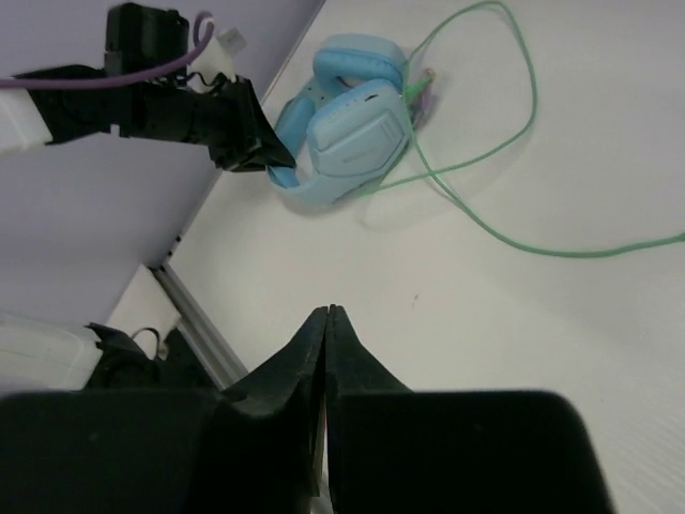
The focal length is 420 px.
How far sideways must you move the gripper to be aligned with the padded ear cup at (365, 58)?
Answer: right: 1.1 inches
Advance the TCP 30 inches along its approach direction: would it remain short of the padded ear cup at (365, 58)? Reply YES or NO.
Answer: NO
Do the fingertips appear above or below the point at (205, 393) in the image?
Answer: above
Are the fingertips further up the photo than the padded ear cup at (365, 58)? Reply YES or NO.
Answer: NO
